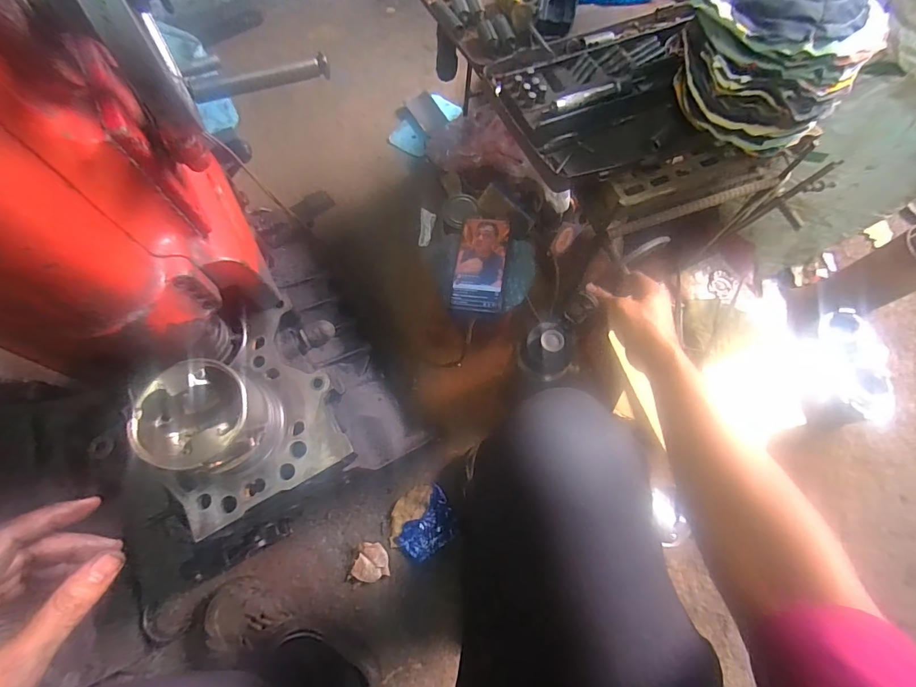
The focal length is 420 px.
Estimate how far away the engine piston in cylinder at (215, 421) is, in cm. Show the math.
Edges: (129, 414), (284, 414)
Actual span across the view ≈ 13.9 cm
Span in pixels = 284 − 129 = 155 px
Depth = focal length × actual span / span in pixels = 420 × 13.9 / 155 = 37.7 cm
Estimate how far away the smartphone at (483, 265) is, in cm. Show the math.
Edges: (486, 218), (475, 312)
Actual span across the view ≈ 14.0 cm
Span in pixels = √((486 − 475)² + (312 − 218)²) = 95 px
Depth = focal length × actual span / span in pixels = 420 × 14.0 / 95 = 61.9 cm
